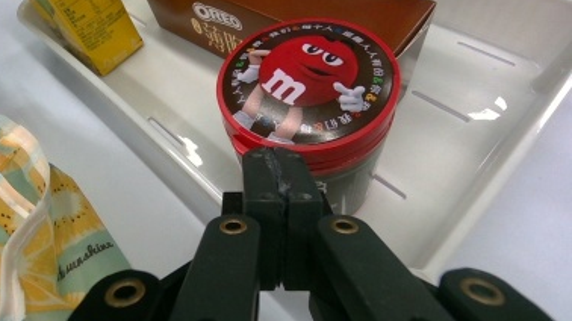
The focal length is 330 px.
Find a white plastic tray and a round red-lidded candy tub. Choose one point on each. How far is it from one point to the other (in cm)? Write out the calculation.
White plastic tray: at (489, 103), depth ≈ 18.7 cm
Round red-lidded candy tub: at (309, 97), depth ≈ 11.0 cm
Difference in the image plane ≈ 11.8 cm
Depth difference = 18.7 − 11.0 = 7.7 cm
Distance = √(difference in the image plane² + depth difference²) = √(11.8² + 7.7²) = 14.1 cm
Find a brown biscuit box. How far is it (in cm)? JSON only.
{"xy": [286, 12], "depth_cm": 16.5}
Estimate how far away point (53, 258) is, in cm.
11.5
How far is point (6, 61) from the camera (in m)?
0.275
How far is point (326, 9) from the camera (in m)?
0.161
